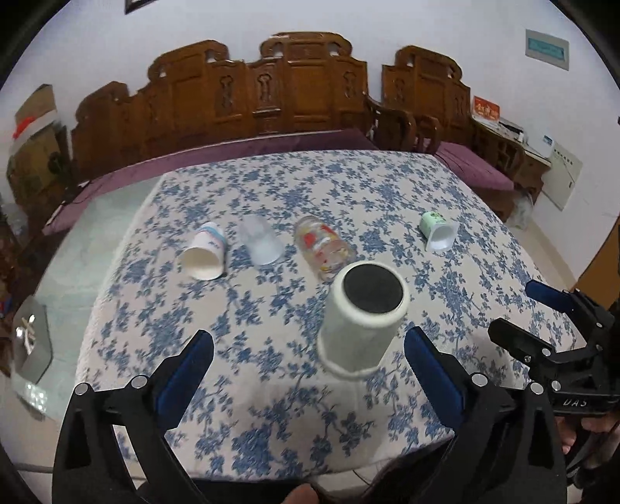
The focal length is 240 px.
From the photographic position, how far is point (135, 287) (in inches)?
13.93

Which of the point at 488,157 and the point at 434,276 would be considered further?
the point at 488,157

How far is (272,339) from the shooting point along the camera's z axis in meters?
0.30

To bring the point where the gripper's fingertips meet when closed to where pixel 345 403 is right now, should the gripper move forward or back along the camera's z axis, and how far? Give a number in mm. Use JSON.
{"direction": "forward", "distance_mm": 115}

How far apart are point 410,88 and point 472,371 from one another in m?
1.56

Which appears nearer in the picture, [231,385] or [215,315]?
[231,385]

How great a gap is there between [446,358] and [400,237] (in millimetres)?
388

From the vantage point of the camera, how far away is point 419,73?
3.371 ft

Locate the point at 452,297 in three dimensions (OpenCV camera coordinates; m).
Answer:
(0.238, 0.057, 0.343)

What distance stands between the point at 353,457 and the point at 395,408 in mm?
79

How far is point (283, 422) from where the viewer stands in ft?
0.75

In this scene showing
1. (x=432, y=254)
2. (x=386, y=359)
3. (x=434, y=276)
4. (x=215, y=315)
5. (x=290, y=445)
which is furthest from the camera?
(x=432, y=254)

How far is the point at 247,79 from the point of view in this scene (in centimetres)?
101.6

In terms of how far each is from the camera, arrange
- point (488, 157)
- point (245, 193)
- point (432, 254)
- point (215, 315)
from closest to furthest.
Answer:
point (215, 315)
point (432, 254)
point (245, 193)
point (488, 157)

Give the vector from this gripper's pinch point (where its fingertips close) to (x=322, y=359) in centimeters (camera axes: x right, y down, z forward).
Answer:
(1.5, 7.8, 13.4)

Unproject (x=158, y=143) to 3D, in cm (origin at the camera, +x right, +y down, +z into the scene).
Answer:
(-95.2, -75.5, 113.2)

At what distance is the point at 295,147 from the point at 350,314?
1058 millimetres

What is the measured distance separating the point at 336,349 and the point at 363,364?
37 mm

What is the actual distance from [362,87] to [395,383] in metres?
1.47

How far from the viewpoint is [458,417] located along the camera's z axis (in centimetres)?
5.6

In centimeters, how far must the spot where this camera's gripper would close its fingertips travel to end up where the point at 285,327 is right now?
19.5

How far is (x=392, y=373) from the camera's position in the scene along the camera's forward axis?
26.7 centimetres

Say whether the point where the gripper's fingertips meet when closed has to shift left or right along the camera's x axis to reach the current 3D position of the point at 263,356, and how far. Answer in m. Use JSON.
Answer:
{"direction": "left", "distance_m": 0.060}

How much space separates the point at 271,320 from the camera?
1.058 feet

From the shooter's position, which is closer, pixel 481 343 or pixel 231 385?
pixel 231 385

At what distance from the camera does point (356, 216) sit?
0.48m

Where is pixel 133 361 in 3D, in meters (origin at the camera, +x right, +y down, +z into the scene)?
(-0.263, 0.146, 0.261)
